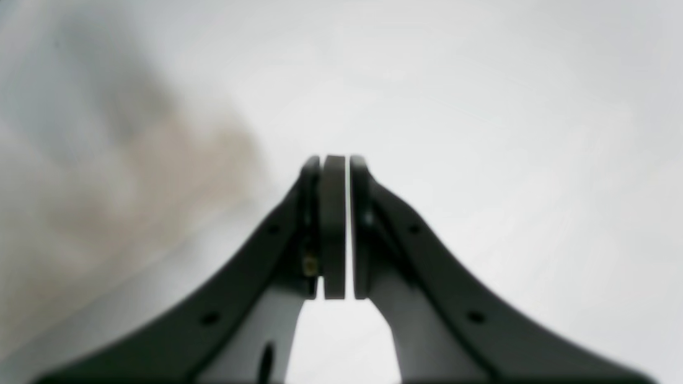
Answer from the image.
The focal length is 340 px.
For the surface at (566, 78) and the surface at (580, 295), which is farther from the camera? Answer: The surface at (566, 78).
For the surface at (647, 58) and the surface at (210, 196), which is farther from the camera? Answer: The surface at (647, 58).
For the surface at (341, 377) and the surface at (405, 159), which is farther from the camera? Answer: The surface at (405, 159).
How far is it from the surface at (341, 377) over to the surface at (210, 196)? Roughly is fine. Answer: 147 mm.
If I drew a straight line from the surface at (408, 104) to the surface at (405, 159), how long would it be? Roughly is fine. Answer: 45 mm.
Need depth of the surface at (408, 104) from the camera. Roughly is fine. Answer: 259 mm.
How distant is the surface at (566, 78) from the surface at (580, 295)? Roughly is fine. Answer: 167 mm.
